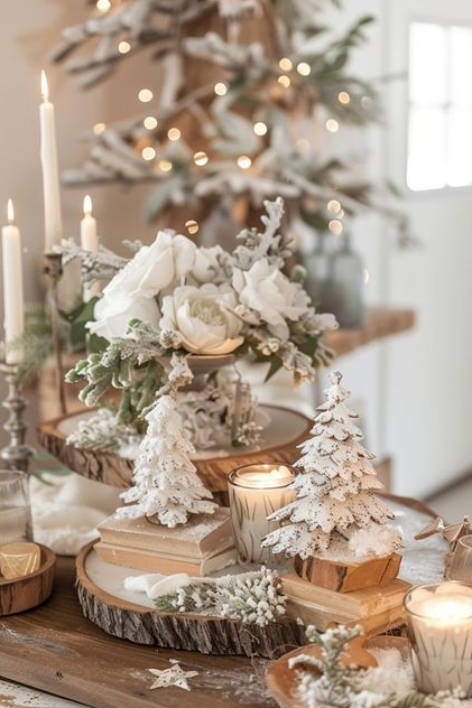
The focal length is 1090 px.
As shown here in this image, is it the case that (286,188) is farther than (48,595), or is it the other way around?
(286,188)

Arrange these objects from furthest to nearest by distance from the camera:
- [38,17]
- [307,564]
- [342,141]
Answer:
[342,141] > [38,17] > [307,564]

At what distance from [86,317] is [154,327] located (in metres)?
0.14

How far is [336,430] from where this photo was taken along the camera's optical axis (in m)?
1.08

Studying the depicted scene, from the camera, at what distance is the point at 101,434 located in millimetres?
1361

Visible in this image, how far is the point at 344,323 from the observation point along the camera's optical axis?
2784mm

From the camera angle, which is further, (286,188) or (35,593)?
(286,188)

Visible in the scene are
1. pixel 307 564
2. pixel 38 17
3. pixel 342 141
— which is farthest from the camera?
pixel 342 141

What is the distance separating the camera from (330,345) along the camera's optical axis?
101 inches

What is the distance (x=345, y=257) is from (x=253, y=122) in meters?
0.43

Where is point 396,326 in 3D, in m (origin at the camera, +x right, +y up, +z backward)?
(0.44, 0.07, -2.99)

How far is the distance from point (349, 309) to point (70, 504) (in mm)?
1384

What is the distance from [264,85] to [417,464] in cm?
190

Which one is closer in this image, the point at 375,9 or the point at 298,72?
the point at 298,72

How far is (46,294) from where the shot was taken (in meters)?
2.35

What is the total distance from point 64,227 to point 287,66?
2.03 feet

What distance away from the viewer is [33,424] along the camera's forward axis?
239 centimetres

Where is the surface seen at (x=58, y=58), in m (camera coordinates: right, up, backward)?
(-0.37, 0.62, -2.30)

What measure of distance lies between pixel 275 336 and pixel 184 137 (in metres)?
1.42

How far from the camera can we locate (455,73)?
155 inches

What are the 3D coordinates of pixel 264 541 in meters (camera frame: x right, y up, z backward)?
(0.03, -0.19, -1.11)

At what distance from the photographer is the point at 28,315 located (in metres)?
2.12

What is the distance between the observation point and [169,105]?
2.44m
